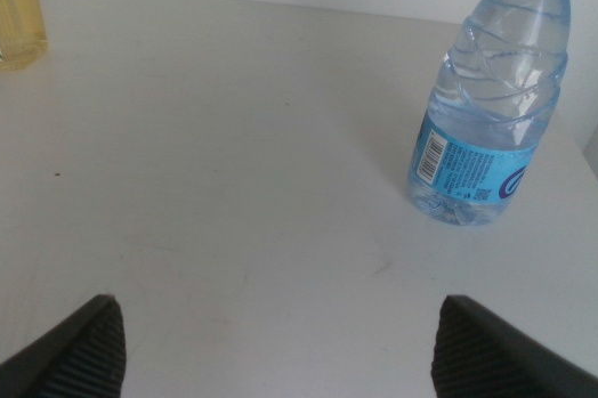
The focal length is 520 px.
The bottle at (495, 94) - up or down from the tool axis in the wrist image? Return JSON. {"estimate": "up"}
How far do the fingertips need to slide left or right to match up with the bottle at (495, 94) in metres? Return JSON. Use signs: + is left. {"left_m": -0.115}
From the fingertips, how far forward (along the gripper axis) is the bottle at (495, 94) in metres? Return JSON. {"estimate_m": 0.166}
